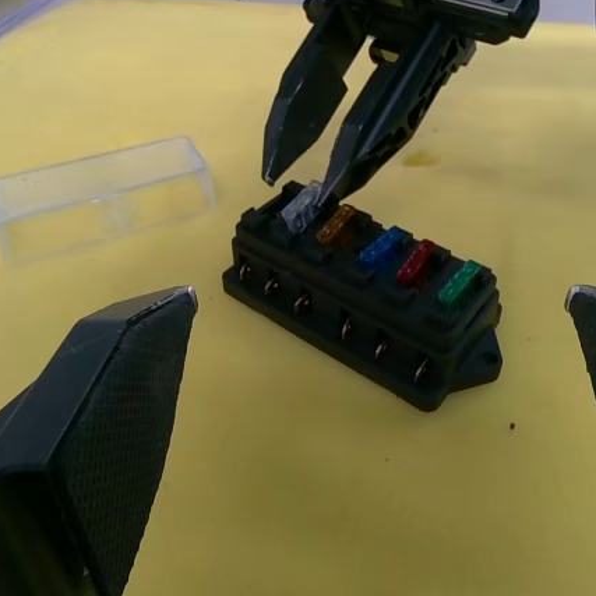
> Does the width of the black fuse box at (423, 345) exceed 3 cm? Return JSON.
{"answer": true}
